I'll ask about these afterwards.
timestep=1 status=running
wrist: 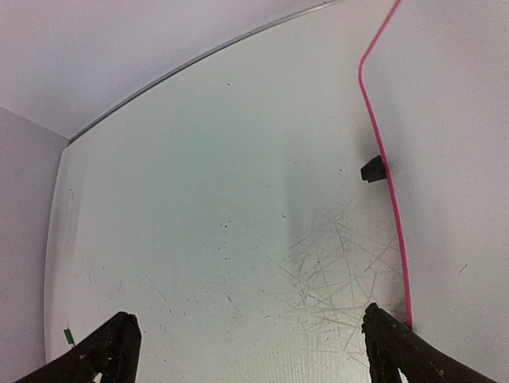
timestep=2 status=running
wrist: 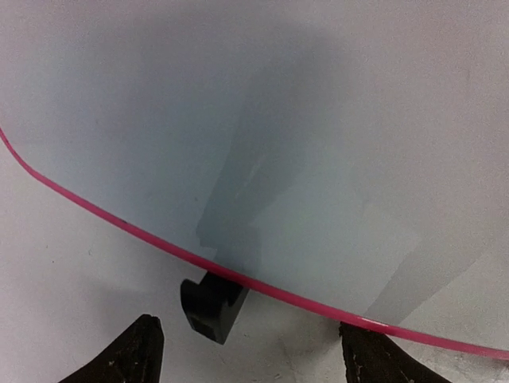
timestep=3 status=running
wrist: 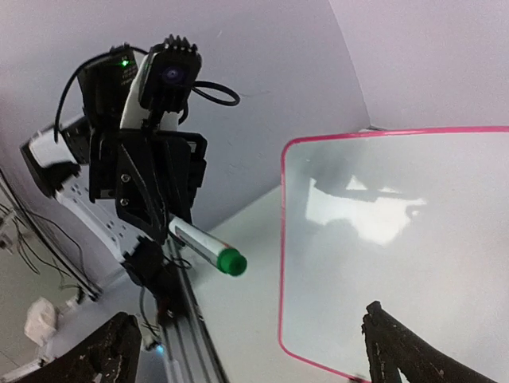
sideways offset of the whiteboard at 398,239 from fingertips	right by 147 mm
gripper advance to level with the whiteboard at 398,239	135 mm
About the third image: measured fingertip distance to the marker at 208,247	38 mm
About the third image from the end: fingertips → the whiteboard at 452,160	179 mm
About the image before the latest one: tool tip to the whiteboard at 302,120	87 mm
